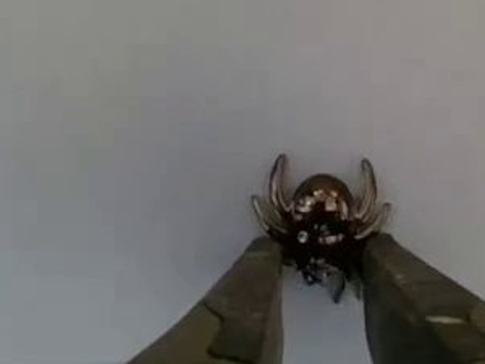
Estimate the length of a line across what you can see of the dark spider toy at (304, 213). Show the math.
True size: about 2.2 cm
Edges: (253, 195), (367, 236)
Size in the image = sqrt((367 - 253)^2 + (236 - 195)^2) = 121 px
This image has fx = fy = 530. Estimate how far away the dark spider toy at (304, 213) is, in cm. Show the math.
Distance = focal length * true size / size in the image = 530 * 2.2 / 121 = 9.6 cm
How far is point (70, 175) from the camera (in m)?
0.095
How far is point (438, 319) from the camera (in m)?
0.068
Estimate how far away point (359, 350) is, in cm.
10.3
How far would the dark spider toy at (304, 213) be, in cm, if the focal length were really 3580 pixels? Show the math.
Distance = focal length * true size / size in the image = 3580 * 2.2 / 121 = 65.1 cm
